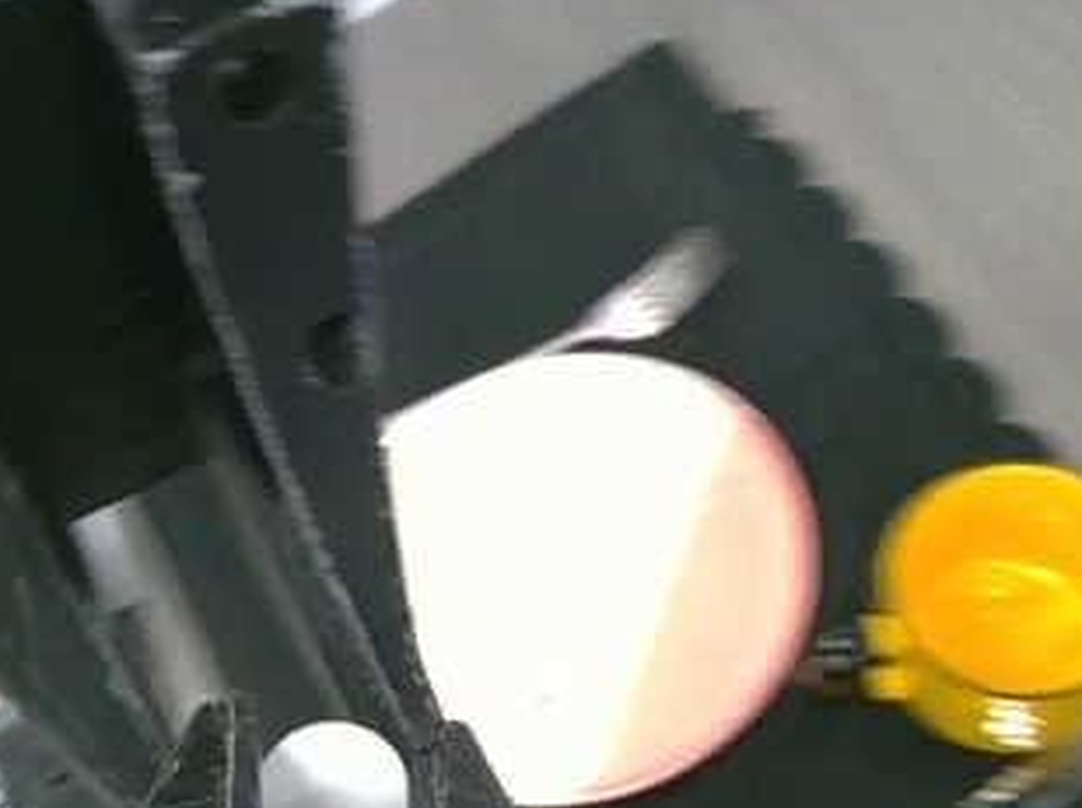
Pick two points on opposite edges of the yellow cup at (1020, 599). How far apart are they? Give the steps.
Physical size ≈ 10.3 cm
Edges: (997, 749), (1042, 465)
Size in the image = √((1042 − 997)² + (749 − 465)²) = 288 px
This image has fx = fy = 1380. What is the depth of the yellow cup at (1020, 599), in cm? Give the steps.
Depth = focal length × physical size / size in the image = 1380 × 10.3 / 288 = 49.4 cm
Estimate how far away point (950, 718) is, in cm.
49.9
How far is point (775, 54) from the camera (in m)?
0.681
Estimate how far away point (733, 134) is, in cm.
66.5
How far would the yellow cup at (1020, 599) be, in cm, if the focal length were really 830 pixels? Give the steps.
Depth = focal length × physical size / size in the image = 830 × 10.3 / 288 = 29.7 cm
